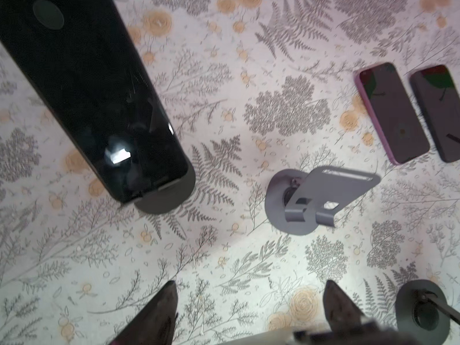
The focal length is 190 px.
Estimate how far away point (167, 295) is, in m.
0.084
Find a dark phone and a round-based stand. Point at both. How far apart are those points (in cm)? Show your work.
Dark phone: pixel (64, 38), depth ≈ 12.6 cm
Round-based stand: pixel (161, 201), depth ≈ 23.6 cm
Difference in the image plane ≈ 11.3 cm
Depth difference = 23.6 - 12.6 = 11.0 cm
Straight-line distance = √(difference in the image plane² + depth difference²) = √(11.3² + 11.0²) = 15.8 cm
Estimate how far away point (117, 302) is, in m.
0.215
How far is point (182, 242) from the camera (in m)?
0.233
